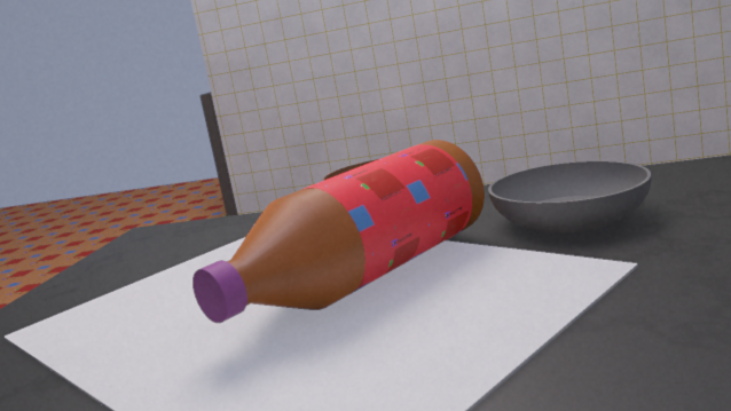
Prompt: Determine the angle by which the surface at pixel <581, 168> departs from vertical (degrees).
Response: 10 deg

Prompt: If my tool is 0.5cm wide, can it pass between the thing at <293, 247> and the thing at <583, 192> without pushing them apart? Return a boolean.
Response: True

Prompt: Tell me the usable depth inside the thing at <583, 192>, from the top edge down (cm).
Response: 2.3cm

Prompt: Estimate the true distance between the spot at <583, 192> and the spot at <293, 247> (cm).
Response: 26.1cm

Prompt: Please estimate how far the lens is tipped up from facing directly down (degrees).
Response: 76 deg

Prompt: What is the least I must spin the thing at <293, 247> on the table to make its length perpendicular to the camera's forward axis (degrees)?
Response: 47 deg

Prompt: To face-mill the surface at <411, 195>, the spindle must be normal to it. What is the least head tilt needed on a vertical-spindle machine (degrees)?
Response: 63 deg

